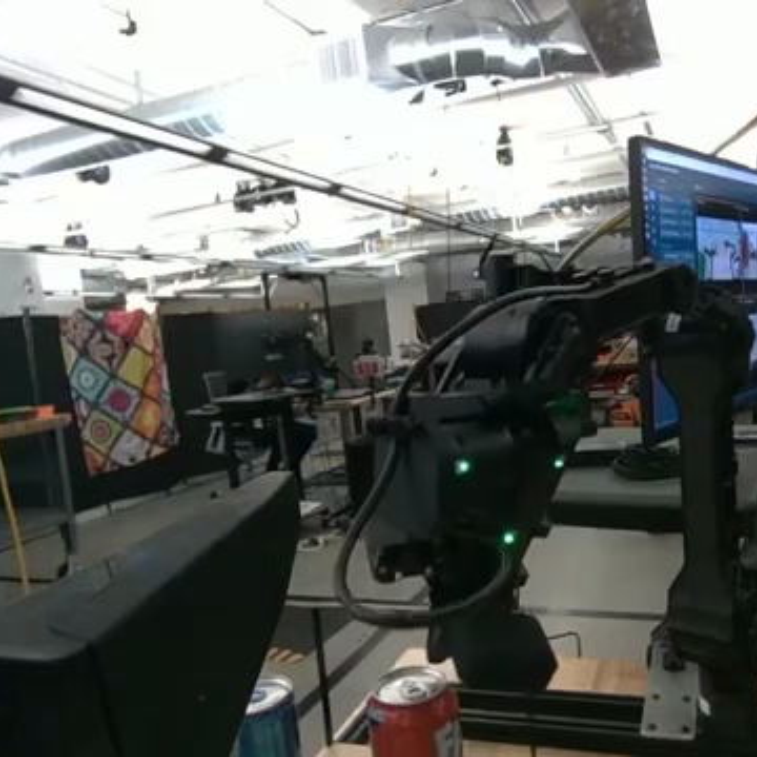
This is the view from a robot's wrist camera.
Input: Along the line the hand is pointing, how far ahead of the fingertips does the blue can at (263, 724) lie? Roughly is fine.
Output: 10in
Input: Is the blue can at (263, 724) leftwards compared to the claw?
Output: yep
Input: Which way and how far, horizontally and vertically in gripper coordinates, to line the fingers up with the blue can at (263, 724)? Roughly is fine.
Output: left: 6in; down: 12in
